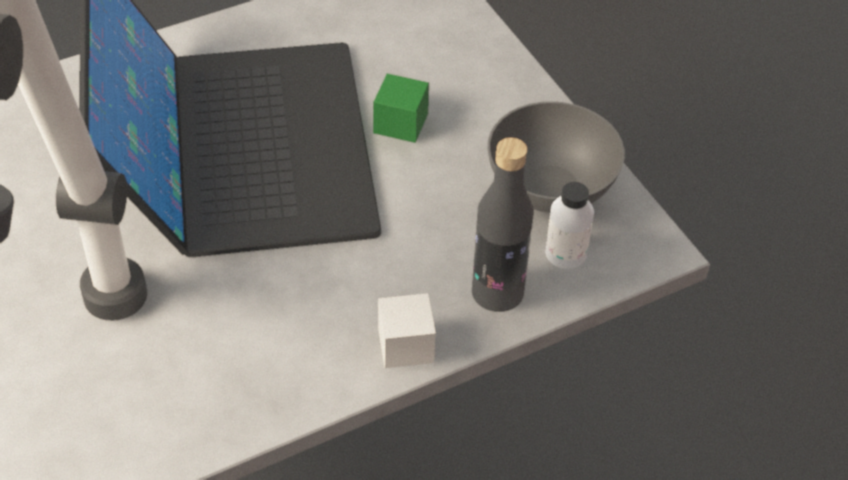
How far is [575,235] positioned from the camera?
1560 mm

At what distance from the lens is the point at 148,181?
1560 mm

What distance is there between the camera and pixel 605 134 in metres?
1.676

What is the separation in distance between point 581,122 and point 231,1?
1.365 m

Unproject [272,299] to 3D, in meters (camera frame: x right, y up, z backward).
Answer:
(-0.171, -0.067, -1.565)

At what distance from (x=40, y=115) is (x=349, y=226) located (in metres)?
0.454

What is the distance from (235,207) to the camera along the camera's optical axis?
64.47 inches

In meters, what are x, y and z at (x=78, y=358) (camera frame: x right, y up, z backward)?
(-0.374, -0.128, -1.507)

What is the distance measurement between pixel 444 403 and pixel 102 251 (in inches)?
34.94

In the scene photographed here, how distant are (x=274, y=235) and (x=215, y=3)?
4.501ft

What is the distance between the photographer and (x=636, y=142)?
2631 mm

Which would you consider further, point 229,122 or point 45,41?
point 229,122

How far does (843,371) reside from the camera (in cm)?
229.4

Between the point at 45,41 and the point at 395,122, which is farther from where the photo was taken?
the point at 395,122

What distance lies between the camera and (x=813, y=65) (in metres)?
2.784

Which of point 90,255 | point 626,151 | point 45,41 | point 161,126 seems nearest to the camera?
point 45,41

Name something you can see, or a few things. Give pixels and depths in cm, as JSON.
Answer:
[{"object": "laptop", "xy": [227, 137], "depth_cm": 171.4}]

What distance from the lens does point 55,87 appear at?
4.060 feet
